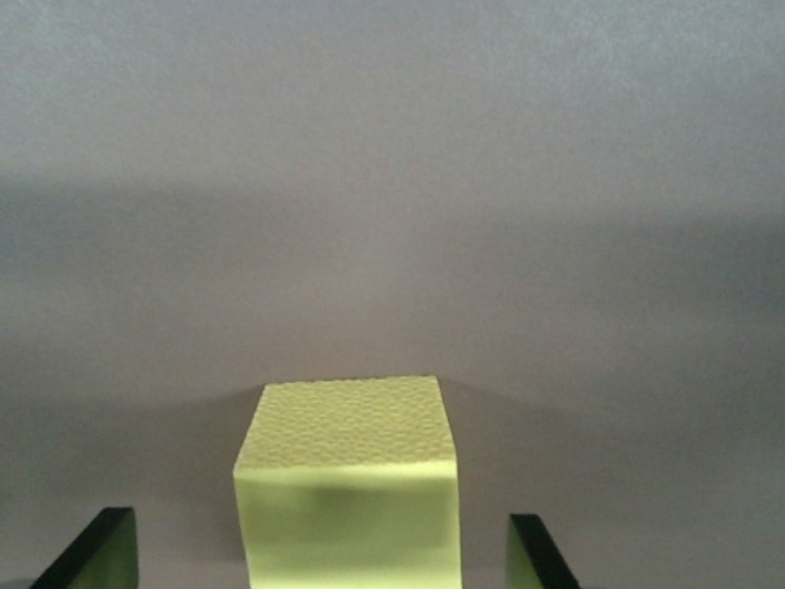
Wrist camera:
How far from the tips of my gripper is the yellow-green block?
A. 11 mm B. 24 mm
Answer:
A
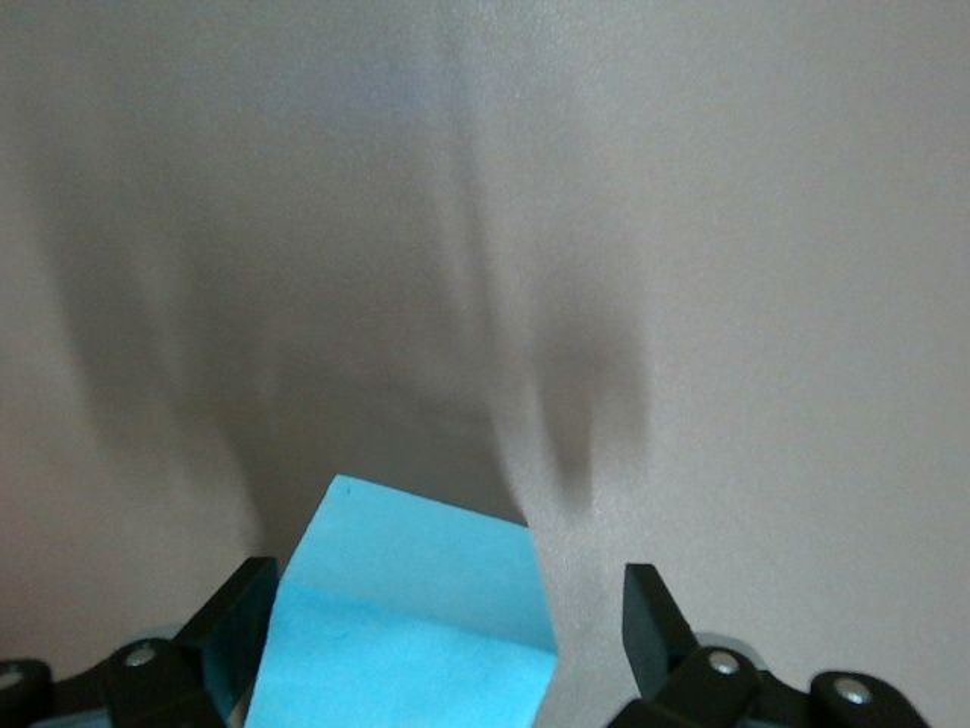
How far from the tips of my gripper is the light blue block at (402, 619)?
A. 93 mm B. 347 mm C. 180 mm D. 48 mm
Answer:
D
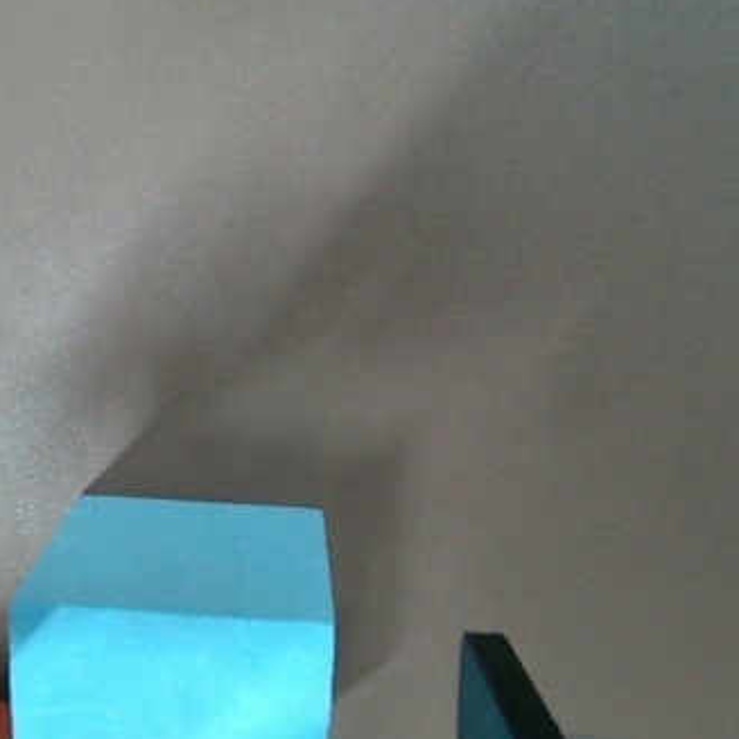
How far from the tips of my gripper is the light blue block at (177, 685)?
Answer:
5 mm
